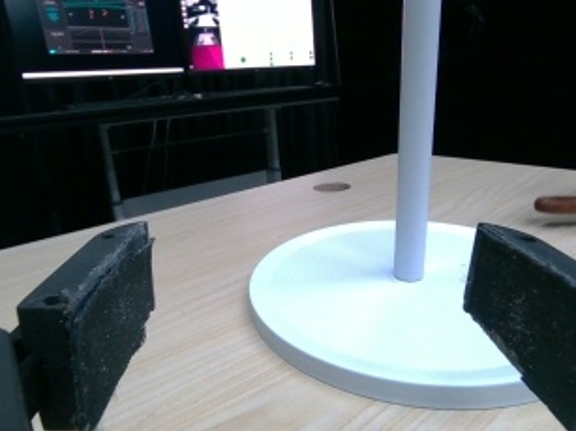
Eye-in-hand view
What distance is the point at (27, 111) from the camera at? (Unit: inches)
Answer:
roughly 46.1 in
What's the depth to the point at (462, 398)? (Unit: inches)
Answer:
roughly 7.0 in
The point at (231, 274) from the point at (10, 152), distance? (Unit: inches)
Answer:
roughly 49.0 in
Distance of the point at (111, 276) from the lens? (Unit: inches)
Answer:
roughly 3.1 in
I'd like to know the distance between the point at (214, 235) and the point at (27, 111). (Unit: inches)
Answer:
roughly 42.7 in
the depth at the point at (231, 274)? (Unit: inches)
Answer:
roughly 12.6 in
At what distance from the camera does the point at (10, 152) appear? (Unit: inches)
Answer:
roughly 48.3 in
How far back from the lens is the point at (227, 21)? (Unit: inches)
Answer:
roughly 55.8 in
